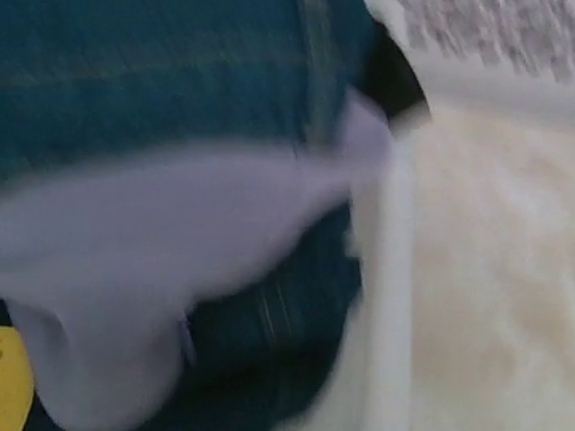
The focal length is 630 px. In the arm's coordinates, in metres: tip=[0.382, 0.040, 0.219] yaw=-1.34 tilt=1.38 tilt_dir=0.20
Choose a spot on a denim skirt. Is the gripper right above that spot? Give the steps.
Denim skirt: pixel (75, 50)
Going straight down, the gripper lands: below the picture
Error right in the picture ~ -0.090 m
Error up in the picture ~ 0.141 m
Picture right, in the arm's axes = (cos(yaw), sin(yaw)) = (cos(-1.34), sin(-1.34)) = (0.229, -0.973)
Picture up, in the arm's axes = (-sin(yaw), cos(yaw)) = (0.973, 0.229)
Move = error right * picture right + error up * picture up = -0.090 * (0.229, -0.973) + 0.141 * (0.973, 0.229) = (0.117, 0.120) m
Target = tip + move = (0.382, 0.040) + (0.117, 0.120) = (0.499, 0.160) m
Distance to move = sqrt(0.117**2 + 0.120**2) = 0.168 m
Lined up (within 0.02 m)? 0.168 >= 0.02, so no
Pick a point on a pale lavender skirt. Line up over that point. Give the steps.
Pale lavender skirt: pixel (141, 241)
Going straight down, the gripper lands: below the picture
Error right in the picture ~ -0.055 m
Error up in the picture ~ 0.092 m
Picture right, in the arm's axes = (cos(yaw), sin(yaw)) = (cos(-1.34), sin(-1.34)) = (0.229, -0.973)
Picture up, in the arm's axes = (-sin(yaw), cos(yaw)) = (0.973, 0.229)
Move = error right * picture right + error up * picture up = -0.055 * (0.229, -0.973) + 0.092 * (0.973, 0.229) = (0.077, 0.075) m
Target = tip + move = (0.382, 0.040) + (0.077, 0.075) = (0.459, 0.115) m
Distance to move = sqrt(0.077**2 + 0.075**2) = 0.107 m
Lined up already (within 0.02 m)? 0.107 >= 0.02, so no
